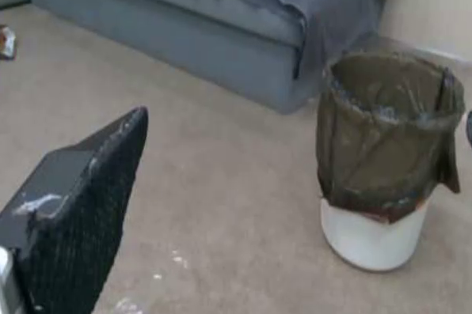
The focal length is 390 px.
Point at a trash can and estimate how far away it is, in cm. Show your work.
Pixel: (383, 158)
Endpoints: (316, 156), (456, 164)
Size in pixels = √((456 - 316)² + (164 - 156)²) = 140 px
Real size ≈ 23.9 cm
Distance from the camera = focal length · real size / size in pixels = 390 · 23.9 / 140 = 66.6 cm
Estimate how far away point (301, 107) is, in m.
1.171
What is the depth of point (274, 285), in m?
0.680
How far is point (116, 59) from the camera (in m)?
1.360
